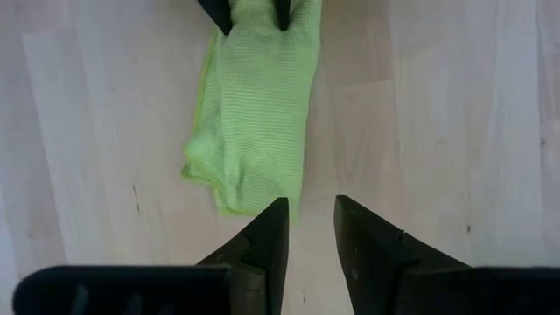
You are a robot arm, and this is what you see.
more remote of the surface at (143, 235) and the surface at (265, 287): The surface at (143, 235).
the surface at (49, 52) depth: 224 millimeters.
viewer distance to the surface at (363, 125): 206 millimeters.
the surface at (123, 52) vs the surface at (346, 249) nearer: The surface at (346, 249).
